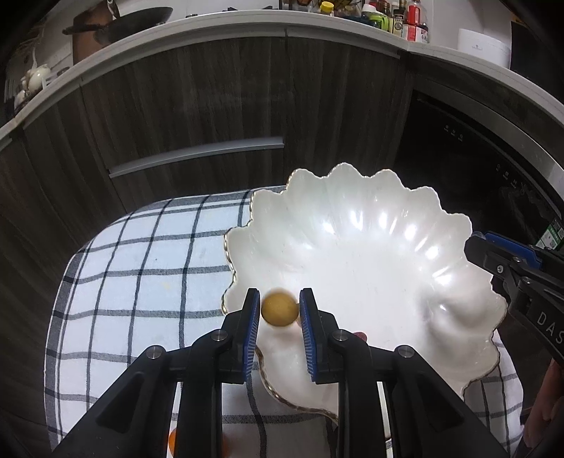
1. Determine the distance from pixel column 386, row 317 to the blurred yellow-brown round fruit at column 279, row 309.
About 14.3 centimeters.
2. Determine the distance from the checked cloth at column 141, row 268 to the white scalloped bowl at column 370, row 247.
About 28.2 centimeters.
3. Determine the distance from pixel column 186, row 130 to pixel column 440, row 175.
About 73.3 centimeters.
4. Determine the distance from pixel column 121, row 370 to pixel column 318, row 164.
About 72.8 centimeters.
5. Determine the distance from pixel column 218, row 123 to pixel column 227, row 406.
About 61.7 centimeters.
